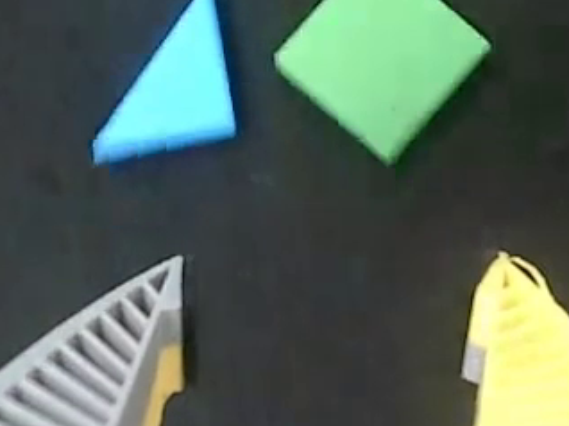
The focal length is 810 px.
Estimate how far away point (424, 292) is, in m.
0.187
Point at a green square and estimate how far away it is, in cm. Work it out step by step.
Position in the image: (382, 51)
Edge pixels: (321, 2), (441, 105)
Size in the image = √((441 - 321)² + (105 - 2)²) = 158 px
Actual size ≈ 3.5 cm
Depth = focal length × actual size / size in the image = 810 × 3.5 / 158 = 17.9 cm
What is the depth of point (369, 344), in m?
0.188
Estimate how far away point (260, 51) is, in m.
0.189
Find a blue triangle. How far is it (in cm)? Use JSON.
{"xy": [178, 104], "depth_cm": 18.4}
